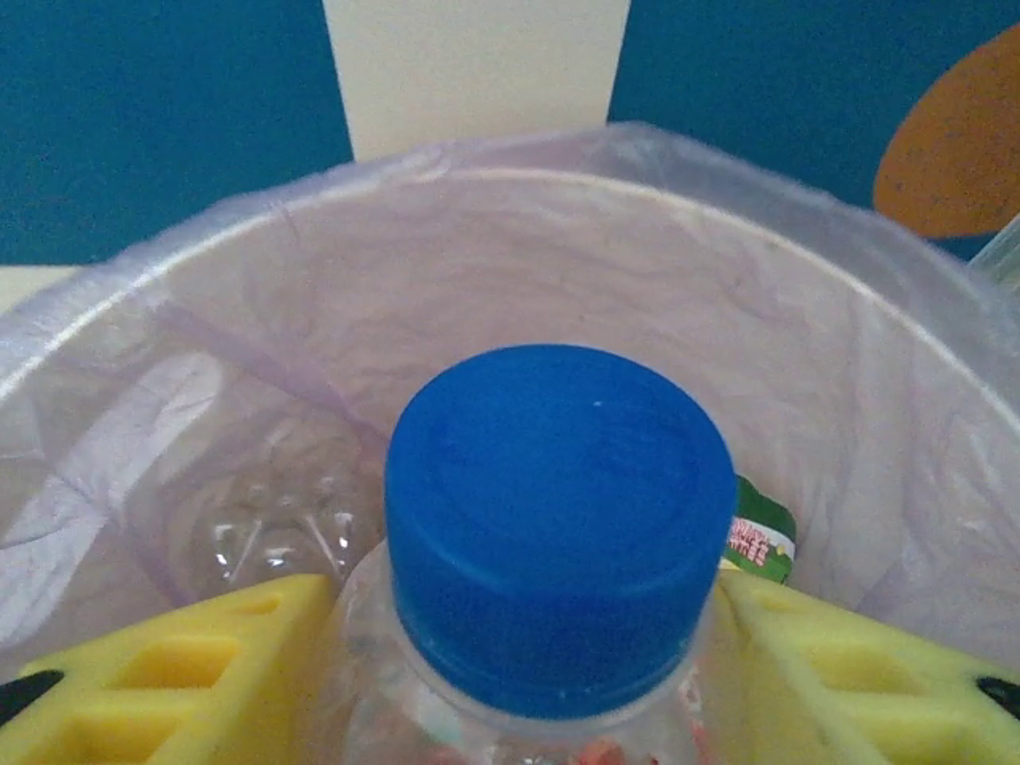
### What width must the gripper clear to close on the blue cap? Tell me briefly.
Approximately 3.9 cm.

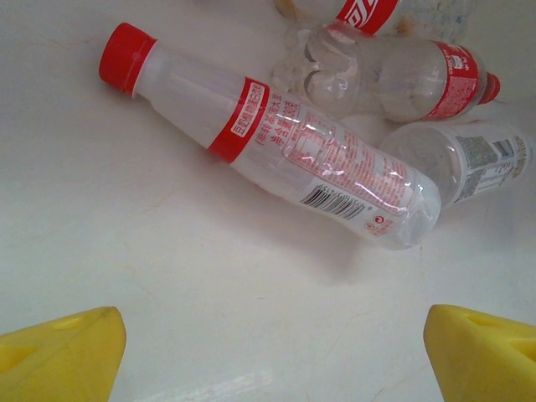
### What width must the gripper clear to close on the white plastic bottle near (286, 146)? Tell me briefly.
Approximately 4.8 cm.

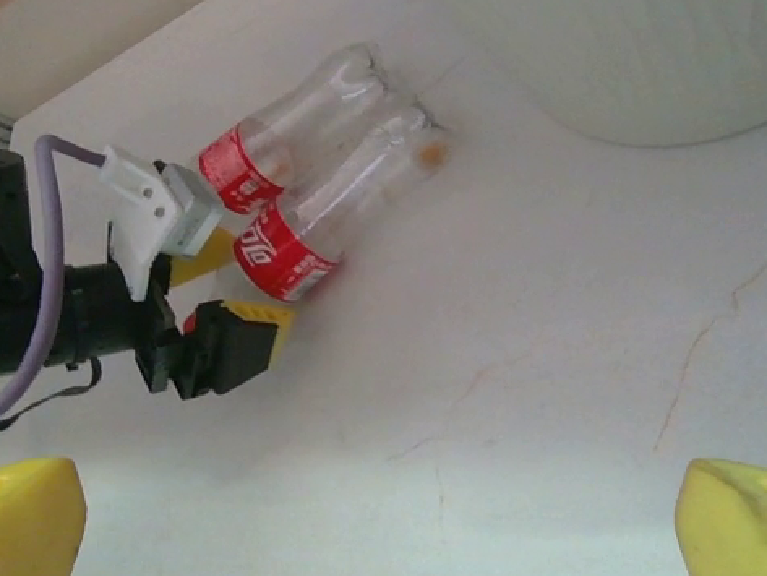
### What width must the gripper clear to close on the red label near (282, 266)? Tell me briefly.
Approximately 5.8 cm.

